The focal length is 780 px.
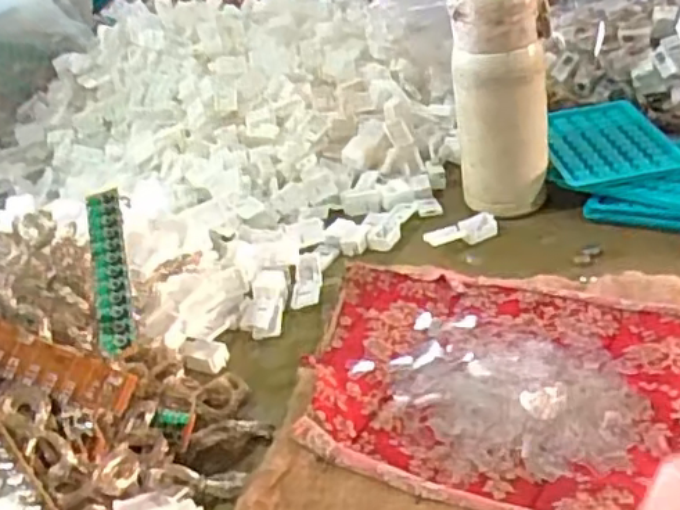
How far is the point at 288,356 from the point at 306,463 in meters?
0.113

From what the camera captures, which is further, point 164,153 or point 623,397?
point 164,153

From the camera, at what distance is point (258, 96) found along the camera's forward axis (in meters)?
0.708

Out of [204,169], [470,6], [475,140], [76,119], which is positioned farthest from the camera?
[76,119]

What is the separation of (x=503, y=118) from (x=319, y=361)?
0.223m

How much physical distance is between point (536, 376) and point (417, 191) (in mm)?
239

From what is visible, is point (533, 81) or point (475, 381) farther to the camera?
point (533, 81)

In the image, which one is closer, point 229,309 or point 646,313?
point 646,313

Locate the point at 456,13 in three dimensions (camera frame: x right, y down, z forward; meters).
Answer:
(0.080, -0.166, 0.531)

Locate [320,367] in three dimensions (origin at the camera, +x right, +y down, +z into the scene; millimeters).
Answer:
(-12, 68, 474)

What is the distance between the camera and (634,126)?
626mm

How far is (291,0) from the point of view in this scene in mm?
766

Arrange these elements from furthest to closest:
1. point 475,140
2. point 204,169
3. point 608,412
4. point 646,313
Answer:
point 204,169 → point 475,140 → point 646,313 → point 608,412

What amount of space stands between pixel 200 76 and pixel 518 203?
322 millimetres

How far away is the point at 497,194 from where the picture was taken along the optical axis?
591 millimetres

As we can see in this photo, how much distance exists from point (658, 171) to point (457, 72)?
165mm

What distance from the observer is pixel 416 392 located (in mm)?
451

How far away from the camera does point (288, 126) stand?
0.693 metres

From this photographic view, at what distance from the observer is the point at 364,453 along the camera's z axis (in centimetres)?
41.8

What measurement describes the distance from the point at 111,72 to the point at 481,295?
1.541ft

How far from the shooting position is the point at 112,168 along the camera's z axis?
72.0 centimetres

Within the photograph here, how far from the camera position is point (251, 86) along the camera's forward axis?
0.712 m

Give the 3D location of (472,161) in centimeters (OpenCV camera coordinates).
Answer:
(10.0, -7.0, 58.4)
